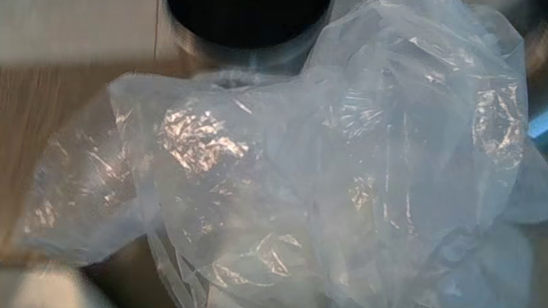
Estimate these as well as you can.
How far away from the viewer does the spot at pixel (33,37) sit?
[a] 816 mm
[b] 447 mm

[a] 816 mm

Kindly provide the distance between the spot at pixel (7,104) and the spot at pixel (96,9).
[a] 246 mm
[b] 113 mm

[a] 246 mm

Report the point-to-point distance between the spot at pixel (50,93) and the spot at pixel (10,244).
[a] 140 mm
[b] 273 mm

[b] 273 mm

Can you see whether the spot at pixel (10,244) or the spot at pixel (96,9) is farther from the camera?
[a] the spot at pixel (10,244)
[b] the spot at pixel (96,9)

[b] the spot at pixel (96,9)

